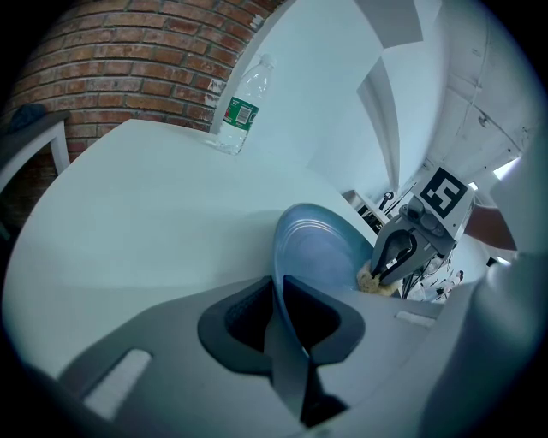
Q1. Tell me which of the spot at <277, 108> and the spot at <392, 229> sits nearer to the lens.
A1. The spot at <392, 229>

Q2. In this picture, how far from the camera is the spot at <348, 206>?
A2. 51.7 cm

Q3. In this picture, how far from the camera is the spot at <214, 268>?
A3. 10.0 cm

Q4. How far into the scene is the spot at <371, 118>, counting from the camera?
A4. 73.4 cm

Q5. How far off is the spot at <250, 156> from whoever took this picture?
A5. 32.2 cm

